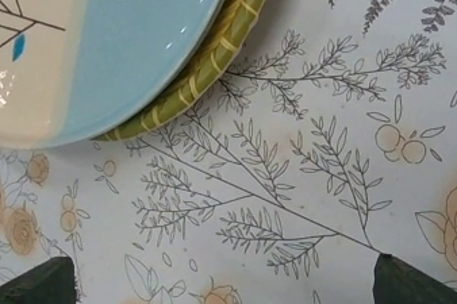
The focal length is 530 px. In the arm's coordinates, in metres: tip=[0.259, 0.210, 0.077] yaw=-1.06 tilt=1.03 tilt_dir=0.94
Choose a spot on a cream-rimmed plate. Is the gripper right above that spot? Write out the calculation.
Cream-rimmed plate: pixel (37, 2)
Spot straight below the gripper: (322, 254)
Error right in the image ≈ -0.111 m
Error up in the image ≈ 0.107 m
Image right, in the arm's axes = (cos(yaw), sin(yaw)) = (cos(-1.06), sin(-1.06)) = (0.489, -0.872)
Image up, in the arm's axes = (-sin(yaw), cos(yaw)) = (0.872, 0.489)
Move = error right * image right + error up * image up = -0.111 * (0.489, -0.872) + 0.107 * (0.872, 0.489) = (0.039, 0.149) m
Target = tip + move = (0.259, 0.210) + (0.039, 0.149) = (0.298, 0.359) m
Length of the move = sqrt(0.039^2 + 0.149^2) = 0.154 m
Lined up (within 0.02 m)? 0.154 >= 0.02, so no
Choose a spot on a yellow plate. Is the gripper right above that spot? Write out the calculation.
Yellow plate: pixel (235, 19)
Spot straight below the gripper: (322, 254)
Error right in the image ≈ -0.021 m
Error up in the image ≈ 0.086 m
Image right, in the arm's axes = (cos(yaw), sin(yaw)) = (cos(-1.06), sin(-1.06)) = (0.489, -0.872)
Image up, in the arm's axes = (-sin(yaw), cos(yaw)) = (0.872, 0.489)
Move = error right * image right + error up * image up = -0.021 * (0.489, -0.872) + 0.086 * (0.872, 0.489) = (0.065, 0.060) m
Target = tip + move = (0.259, 0.210) + (0.065, 0.060) = (0.324, 0.270) m
Length of the move = sqrt(0.065^2 + 0.060^2) = 0.088 m
Lined up (within 0.02 m)? 0.088 >= 0.02, so no
